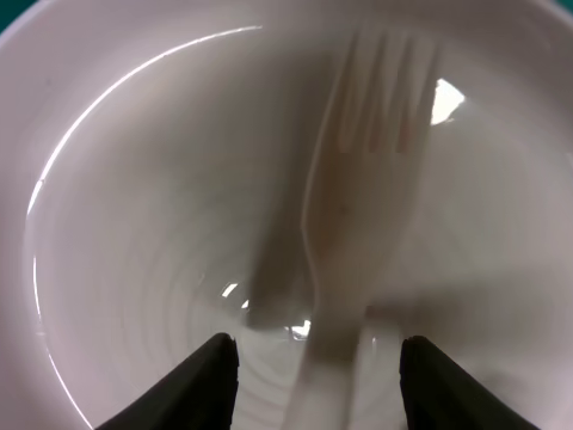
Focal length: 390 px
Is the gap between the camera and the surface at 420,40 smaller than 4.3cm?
Nope
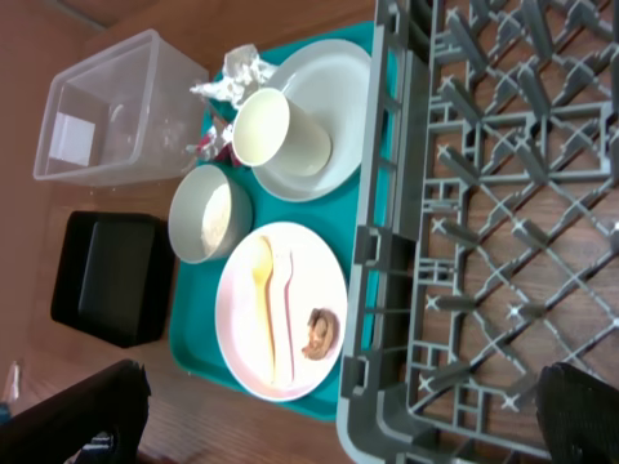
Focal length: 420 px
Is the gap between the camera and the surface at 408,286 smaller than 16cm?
Nope
